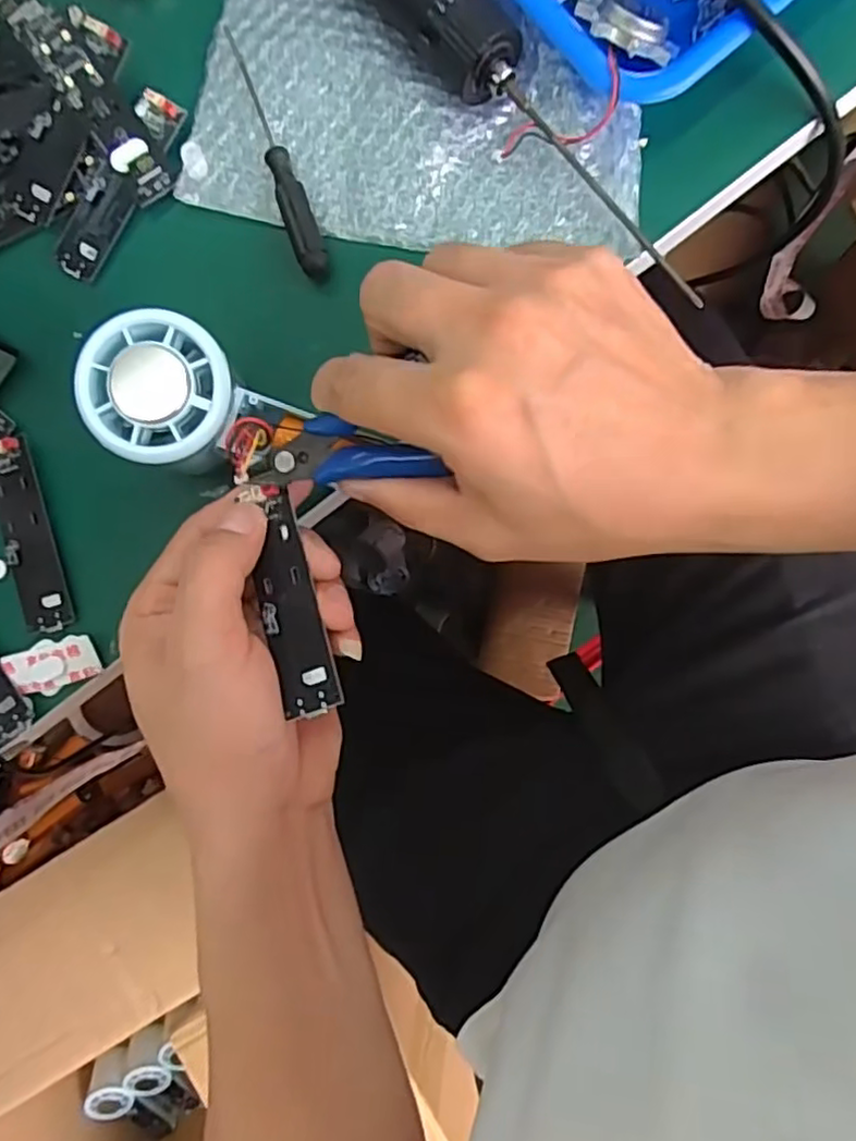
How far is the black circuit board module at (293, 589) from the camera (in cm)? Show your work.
Edge pixels: (255, 486), (316, 716)
Real span across the view: about 9.0 cm
Span in pixels = sqrt((316 - 255)^2 + (716 - 486)^2) = 238 px
Focal length: about 710 px
Depth = focal length * real span / span in pixels = 710 * 9.0 / 238 = 26.8 cm
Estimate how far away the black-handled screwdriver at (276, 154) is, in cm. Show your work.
Edge pixels: (226, 26), (318, 282)
Real span across the view: about 12.4 cm
Span in pixels = sqrt((318 - 226)^2 + (282 - 26)^2) = 272 px
Depth = focal length * real span / span in pixels = 710 * 12.4 / 272 = 32.4 cm
